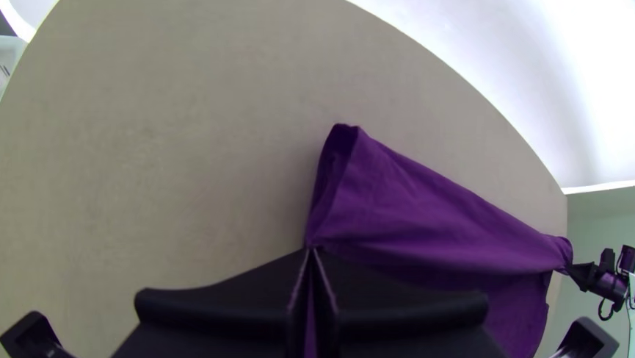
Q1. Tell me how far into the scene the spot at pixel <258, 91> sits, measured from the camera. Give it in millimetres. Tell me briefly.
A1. Estimated at 168 millimeters.

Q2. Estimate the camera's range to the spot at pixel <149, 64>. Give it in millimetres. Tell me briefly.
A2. 137 millimeters.

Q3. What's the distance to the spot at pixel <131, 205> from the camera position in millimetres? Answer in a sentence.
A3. Its depth is about 125 millimeters.

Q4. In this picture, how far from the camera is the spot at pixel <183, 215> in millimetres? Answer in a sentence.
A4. It's 138 millimeters away.

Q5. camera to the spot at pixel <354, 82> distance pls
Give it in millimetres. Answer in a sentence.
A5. That's 202 millimeters.

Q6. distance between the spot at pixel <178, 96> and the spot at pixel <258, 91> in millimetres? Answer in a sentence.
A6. The distance is about 56 millimeters.

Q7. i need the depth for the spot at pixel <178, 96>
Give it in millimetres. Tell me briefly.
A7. Roughly 145 millimeters from the viewpoint.

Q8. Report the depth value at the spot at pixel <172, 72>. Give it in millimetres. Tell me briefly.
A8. 144 millimeters from the camera.

